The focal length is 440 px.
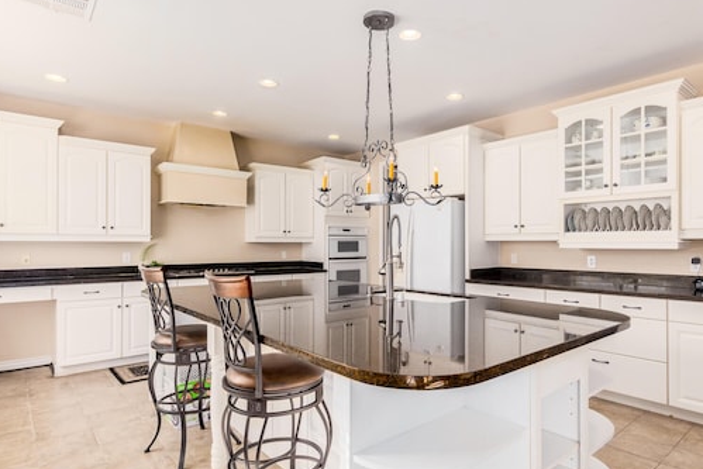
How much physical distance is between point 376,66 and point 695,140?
2.41m

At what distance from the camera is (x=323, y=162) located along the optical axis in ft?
19.1

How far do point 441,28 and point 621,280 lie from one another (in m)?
2.64

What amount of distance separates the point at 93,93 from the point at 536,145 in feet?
13.7

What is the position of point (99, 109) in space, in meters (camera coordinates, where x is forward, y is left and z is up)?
(4.75, 2.64, 1.32)

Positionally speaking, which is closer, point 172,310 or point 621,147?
point 172,310

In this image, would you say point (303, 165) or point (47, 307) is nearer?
point (47, 307)

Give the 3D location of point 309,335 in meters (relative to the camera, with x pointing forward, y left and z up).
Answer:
(1.65, 0.15, -0.38)

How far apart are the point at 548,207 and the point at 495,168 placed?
2.33 feet

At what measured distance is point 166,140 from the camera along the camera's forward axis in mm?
5319

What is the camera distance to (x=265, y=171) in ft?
18.6

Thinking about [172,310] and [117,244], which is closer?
[172,310]

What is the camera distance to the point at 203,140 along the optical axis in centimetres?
525

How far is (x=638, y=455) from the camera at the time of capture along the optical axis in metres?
2.53

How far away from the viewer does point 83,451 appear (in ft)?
9.05

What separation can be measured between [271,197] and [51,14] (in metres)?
3.21

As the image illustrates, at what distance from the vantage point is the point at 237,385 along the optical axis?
187 centimetres

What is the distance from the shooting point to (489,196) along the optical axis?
14.6ft

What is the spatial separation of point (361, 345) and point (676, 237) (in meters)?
2.90

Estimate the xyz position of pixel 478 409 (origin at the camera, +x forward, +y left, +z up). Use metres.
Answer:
(1.71, -0.50, -0.69)

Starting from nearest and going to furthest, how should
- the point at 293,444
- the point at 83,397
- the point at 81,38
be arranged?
the point at 293,444, the point at 81,38, the point at 83,397

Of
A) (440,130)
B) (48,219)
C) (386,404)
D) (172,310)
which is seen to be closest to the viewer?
(386,404)

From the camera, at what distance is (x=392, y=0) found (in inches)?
97.1
